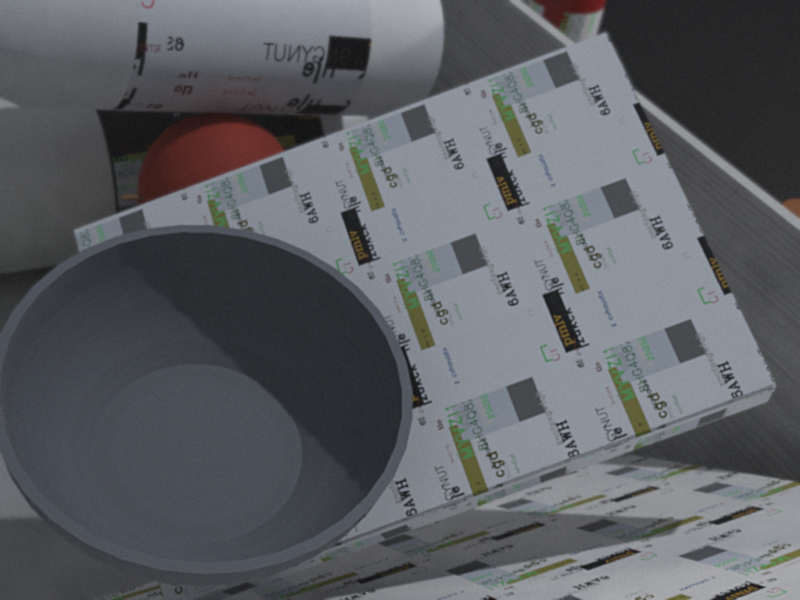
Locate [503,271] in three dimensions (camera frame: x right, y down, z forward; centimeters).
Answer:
(3.3, -0.9, 35.2)

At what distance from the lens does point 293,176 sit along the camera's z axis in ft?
1.227

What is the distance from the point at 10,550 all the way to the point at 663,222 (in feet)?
0.924

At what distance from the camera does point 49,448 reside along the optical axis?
30.9 centimetres

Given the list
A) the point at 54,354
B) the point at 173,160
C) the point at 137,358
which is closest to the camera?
the point at 54,354

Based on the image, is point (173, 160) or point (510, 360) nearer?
point (510, 360)

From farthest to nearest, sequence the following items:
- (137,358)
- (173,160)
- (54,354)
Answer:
1. (173,160)
2. (137,358)
3. (54,354)

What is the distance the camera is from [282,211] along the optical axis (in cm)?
37.0

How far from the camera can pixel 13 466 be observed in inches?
10.81

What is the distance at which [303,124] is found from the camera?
1.934ft

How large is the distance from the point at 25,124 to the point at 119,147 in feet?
0.146

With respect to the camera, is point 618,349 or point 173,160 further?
point 173,160

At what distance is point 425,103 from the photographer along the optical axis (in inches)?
14.81

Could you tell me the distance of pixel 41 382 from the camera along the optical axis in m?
0.315

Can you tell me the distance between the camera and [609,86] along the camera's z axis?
14.49 inches

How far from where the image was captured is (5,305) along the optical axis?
0.557m

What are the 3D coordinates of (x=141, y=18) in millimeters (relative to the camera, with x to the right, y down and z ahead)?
(-104, -113, 447)

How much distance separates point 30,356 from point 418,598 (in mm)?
131

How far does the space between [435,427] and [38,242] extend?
28.3cm

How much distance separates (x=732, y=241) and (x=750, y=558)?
0.499 ft

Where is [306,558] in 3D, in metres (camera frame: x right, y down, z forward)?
(-0.024, 0.065, 0.282)

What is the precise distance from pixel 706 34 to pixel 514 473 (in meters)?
0.763

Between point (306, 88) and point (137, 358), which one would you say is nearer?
point (137, 358)
